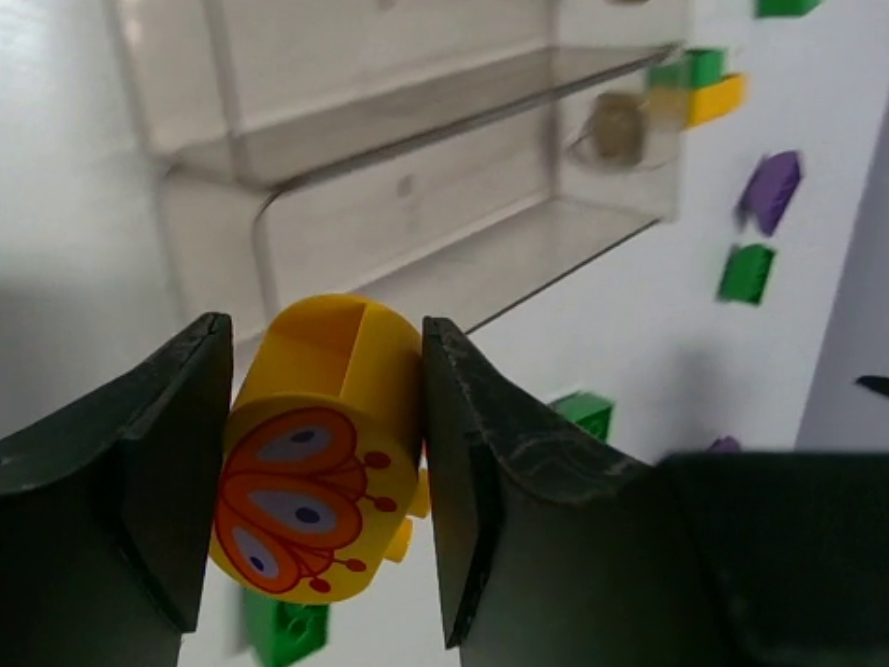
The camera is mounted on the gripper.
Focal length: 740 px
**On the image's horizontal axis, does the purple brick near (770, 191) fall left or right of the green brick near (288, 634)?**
right

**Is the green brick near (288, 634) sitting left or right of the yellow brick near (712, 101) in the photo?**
left

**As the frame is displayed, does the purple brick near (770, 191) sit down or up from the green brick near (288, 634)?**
up

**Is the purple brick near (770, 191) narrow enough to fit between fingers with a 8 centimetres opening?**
yes

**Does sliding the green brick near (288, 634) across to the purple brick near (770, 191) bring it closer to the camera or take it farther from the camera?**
farther

